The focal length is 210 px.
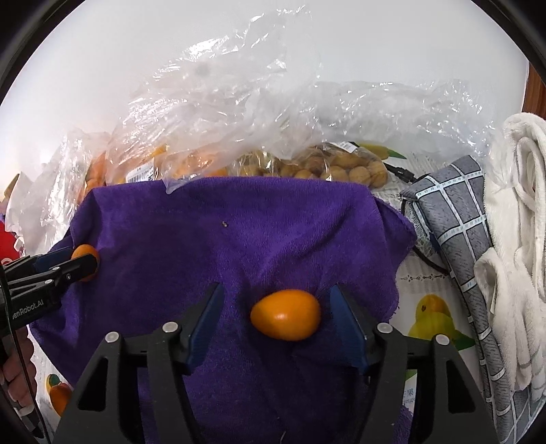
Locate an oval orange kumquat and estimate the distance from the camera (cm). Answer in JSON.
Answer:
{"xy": [286, 314], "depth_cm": 10.7}

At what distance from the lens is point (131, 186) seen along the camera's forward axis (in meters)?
0.19

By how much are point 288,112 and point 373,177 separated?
0.10m

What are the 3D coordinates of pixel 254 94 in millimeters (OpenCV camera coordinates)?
(-22, -136, 174)

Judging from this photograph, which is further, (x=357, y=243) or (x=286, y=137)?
(x=286, y=137)

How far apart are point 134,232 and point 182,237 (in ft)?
0.21

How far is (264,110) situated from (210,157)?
0.224ft

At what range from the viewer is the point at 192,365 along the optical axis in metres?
0.06

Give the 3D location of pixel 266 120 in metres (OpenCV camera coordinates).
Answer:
(-0.010, -0.103, 0.174)

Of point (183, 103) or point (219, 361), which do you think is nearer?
point (219, 361)

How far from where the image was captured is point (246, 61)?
14.8cm

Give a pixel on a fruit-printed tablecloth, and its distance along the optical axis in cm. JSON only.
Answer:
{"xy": [433, 314], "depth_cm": 12.0}

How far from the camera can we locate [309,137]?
0.17 meters

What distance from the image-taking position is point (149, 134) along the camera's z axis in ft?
0.65

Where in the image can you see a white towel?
(519, 212)

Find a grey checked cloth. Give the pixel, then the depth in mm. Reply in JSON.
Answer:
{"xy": [454, 219], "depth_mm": 127}

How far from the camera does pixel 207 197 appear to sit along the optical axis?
179mm

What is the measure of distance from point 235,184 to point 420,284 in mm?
174

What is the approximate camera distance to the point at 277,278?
0.14 m

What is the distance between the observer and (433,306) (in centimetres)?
12.4
